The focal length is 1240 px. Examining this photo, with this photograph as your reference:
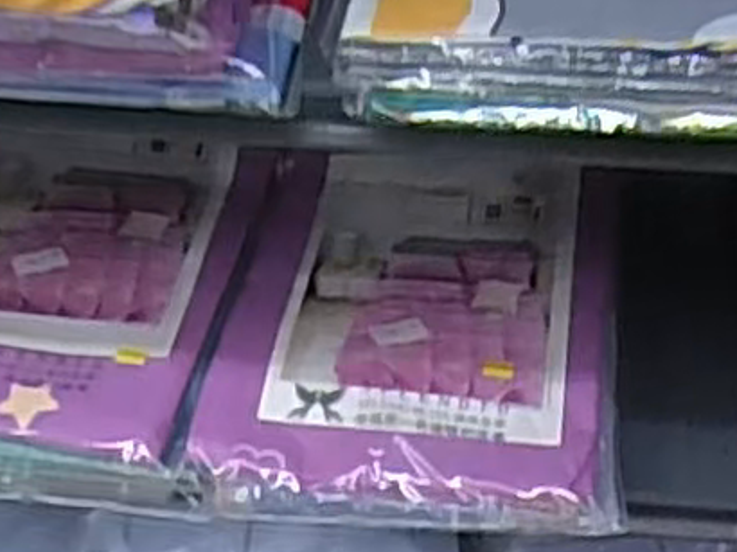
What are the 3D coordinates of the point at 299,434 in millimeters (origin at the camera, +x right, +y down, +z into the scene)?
(-47, 107, 842)

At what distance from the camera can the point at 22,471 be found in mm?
855

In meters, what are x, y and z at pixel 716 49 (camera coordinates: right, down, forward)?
(0.163, -0.106, 0.581)

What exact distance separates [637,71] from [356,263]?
0.407m

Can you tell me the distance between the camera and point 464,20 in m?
0.605

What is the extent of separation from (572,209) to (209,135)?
0.301 meters

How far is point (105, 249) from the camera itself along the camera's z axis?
3.164 ft

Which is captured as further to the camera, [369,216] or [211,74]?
[369,216]

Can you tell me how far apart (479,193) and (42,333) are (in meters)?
0.362

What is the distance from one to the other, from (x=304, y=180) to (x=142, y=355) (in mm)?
236

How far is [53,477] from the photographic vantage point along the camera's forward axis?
0.858 m

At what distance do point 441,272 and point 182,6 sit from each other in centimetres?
43.5

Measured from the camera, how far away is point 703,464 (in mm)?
878

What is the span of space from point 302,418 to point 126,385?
12.3 centimetres

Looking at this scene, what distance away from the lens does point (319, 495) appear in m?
0.836

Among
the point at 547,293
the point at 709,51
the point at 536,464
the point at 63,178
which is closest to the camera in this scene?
the point at 709,51

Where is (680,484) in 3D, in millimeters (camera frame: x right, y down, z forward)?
(222, 148, 869)

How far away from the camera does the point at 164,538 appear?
1087 millimetres

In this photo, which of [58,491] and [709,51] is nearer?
[709,51]

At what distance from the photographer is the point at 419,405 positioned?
85.7 cm

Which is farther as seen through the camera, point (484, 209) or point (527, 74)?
point (484, 209)

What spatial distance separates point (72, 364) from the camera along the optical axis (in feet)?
2.863

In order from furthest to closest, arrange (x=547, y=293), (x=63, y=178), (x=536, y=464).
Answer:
(x=63, y=178) → (x=547, y=293) → (x=536, y=464)
